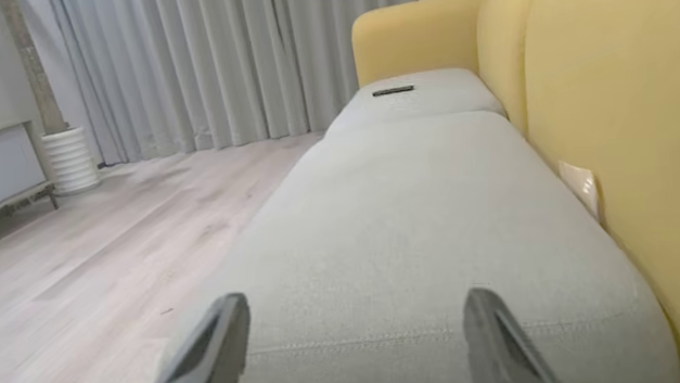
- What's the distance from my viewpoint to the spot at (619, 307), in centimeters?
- ~50.8 centimeters
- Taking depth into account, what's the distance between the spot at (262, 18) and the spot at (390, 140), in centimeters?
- ~267.4 centimeters
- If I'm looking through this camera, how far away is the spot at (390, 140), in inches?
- ~47.5 inches
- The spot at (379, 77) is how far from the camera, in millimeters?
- ~2782 millimeters
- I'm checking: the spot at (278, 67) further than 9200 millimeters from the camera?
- No
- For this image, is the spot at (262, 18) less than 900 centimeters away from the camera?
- Yes
